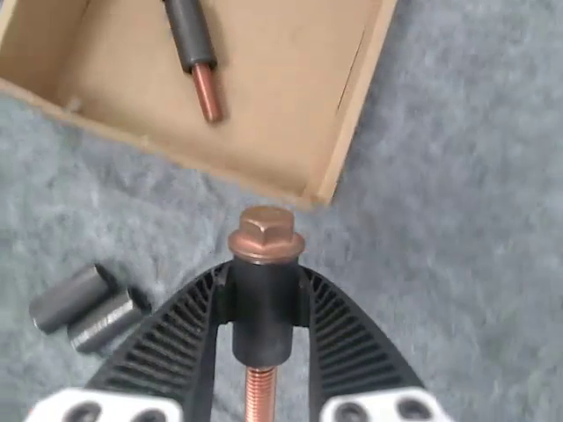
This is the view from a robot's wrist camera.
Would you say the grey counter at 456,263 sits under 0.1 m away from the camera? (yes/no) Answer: no
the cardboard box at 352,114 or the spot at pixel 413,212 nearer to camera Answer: the cardboard box at 352,114
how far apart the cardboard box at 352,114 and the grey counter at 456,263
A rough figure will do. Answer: 0.11 m
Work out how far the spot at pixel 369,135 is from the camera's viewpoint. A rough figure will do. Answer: 0.24 m
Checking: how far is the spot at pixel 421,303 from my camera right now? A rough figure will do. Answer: 0.23 m
